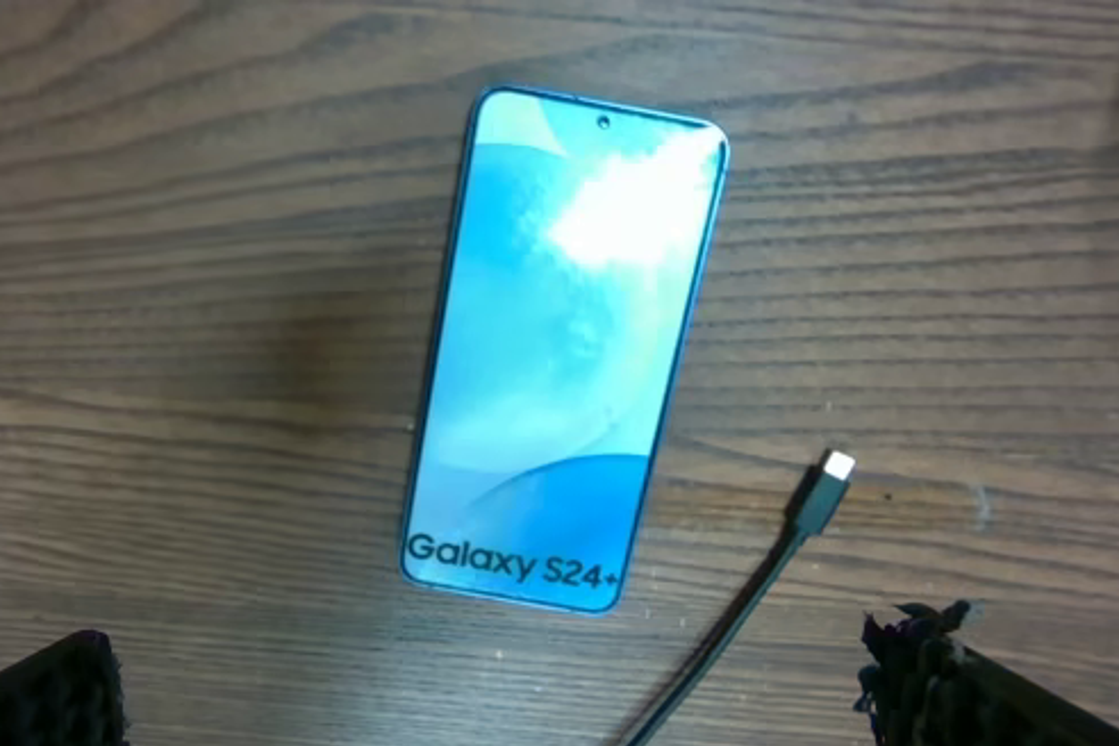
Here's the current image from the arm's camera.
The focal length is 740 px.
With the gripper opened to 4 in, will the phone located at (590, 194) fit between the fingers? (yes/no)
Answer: Yes.
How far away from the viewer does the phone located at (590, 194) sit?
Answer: 8.5 in.
